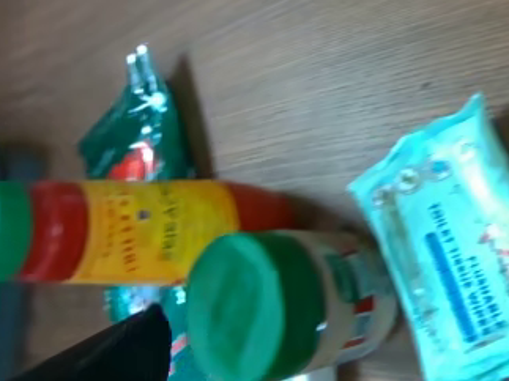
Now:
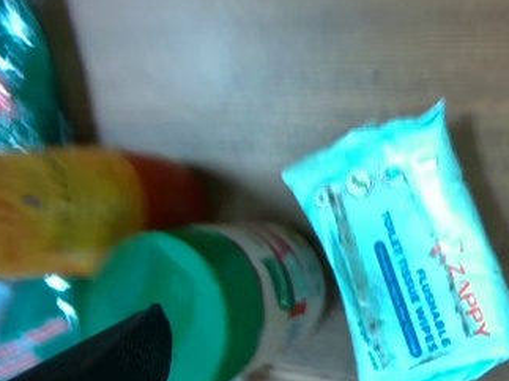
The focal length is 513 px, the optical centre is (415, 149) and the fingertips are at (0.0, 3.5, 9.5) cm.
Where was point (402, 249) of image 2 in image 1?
[453, 238]
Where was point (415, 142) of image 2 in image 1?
[456, 134]
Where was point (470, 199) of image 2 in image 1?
out of view
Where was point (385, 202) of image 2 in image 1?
[433, 195]
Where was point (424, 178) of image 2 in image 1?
[467, 167]
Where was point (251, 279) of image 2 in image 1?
[311, 271]
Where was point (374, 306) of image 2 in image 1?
[428, 294]
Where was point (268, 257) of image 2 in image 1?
[331, 254]
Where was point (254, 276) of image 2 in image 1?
[314, 269]
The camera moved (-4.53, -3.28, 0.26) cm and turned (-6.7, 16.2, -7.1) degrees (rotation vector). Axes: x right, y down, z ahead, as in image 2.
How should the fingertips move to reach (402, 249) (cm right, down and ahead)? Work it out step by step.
Same point in image 1: (453, 238)
Lens distortion: small
With the camera's turn undone = (453, 238) rotated by (6.7, -16.2, 7.1) degrees = (299, 173)
Disparity in x = 299 - 402 = -103 px
Pixels from centre = 299 - 415 = -116 px
Depth = (focal length * move right - pixels from centre * move ahead) / disparity = (513 * (-4.53) - (-116) * 0.26) / (-103) = (-2323.89 - (-30.16)) / (-103) = -2293.73 / (-103) = 22.3 cm
Right of the camera = (x - centre x) * depth / focal length = (402 - 415) * 22.3 / 513 = -0.6 cm
Down from the camera = (y - centre y) * depth / focal length = (249 - 149) * 22.3 / 513 = 4.3 cm
From the fingertips = (right, down, depth) - fingertips = (-0.6, 4.3, 22.3) - (0.0, 3.5, 9.5) = (-0.6, 0.8, 12.8) cm
Would closing now pinch that exact spot? no
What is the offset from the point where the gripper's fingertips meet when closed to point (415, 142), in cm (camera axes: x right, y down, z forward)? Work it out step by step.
Same point in image 1: (456, 134)
Lens distortion: small
With the camera's turn undone = (456, 134) rotated by (6.7, -16.2, 7.1) degrees = (315, 69)
Disparity in x = 315 - 415 = -100 px
Pixels from centre = 315 - 415 = -100 px
Depth = (focal length * move right - pixels from centre * move ahead) / disparity = (513 * (-4.53) - (-100) * 0.26) / (-100) = (-2323.89 - (-26)) / (-100) = -2297.89 / (-100) = 23.0 cm
Right of the camera = (x - centre x) * depth / focal length = (415 - 415) * 23.0 / 513 = 0.0 cm
Down from the camera = (y - centre y) * depth / focal length = (142 - 149) * 23.0 / 513 = -0.3 cm
From the fingertips = (right, down, depth) - fingertips = (0.0, -0.3, 23.0) - (0.0, 3.5, 9.5) = (0.0, -3.8, 13.5) cm
Would closing now pinch that exact spot? no
